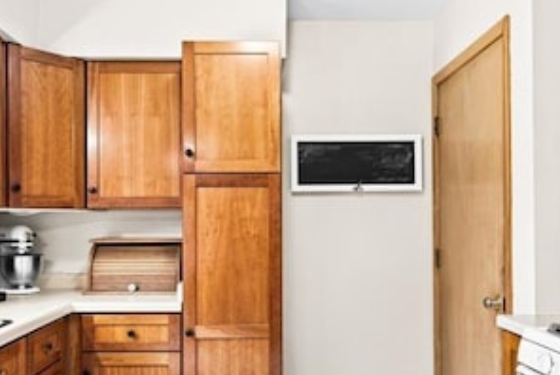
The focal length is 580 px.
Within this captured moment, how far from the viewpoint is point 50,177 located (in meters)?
2.83

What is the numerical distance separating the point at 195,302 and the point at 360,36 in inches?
73.3

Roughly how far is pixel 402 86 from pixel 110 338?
7.06ft

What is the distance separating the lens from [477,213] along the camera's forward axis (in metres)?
2.74

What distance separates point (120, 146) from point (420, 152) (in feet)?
5.56

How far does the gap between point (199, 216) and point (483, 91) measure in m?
1.43

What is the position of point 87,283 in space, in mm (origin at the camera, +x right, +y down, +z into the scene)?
(-1043, 523, 3077)

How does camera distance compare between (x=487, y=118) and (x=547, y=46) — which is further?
(x=487, y=118)

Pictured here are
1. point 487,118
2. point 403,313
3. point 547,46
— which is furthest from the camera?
point 403,313

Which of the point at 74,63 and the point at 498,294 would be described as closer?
the point at 498,294

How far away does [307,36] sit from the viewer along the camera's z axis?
3471 millimetres

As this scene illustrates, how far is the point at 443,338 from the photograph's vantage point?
10.5ft

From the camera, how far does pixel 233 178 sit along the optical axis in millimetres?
2690

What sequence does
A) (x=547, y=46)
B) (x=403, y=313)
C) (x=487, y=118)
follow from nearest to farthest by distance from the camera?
1. (x=547, y=46)
2. (x=487, y=118)
3. (x=403, y=313)

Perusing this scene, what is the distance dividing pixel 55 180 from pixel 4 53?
0.63 metres

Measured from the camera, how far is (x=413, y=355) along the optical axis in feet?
11.0

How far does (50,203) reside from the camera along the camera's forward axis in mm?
2823

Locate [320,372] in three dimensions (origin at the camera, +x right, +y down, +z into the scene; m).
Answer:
(0.23, 1.08, 3.32)

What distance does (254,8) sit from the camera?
9.92 feet

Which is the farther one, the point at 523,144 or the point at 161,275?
the point at 161,275

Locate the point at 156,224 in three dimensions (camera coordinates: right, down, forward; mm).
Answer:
(-703, 214, 3237)

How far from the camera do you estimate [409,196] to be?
3.40 metres

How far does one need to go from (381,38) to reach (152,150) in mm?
1522
